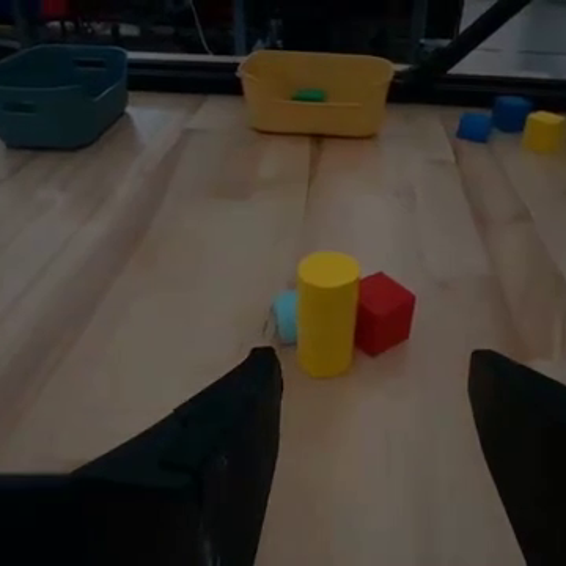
[request] Does the red cube at pixel column 387, row 301 come before or after the image centre in a left-to-right scan?
[reply] After
[request] Compared with the spot now at the image centre, does the red cube at pixel column 387, row 301 slip out of the picture later or earlier when the camera turns right?
[reply] Later
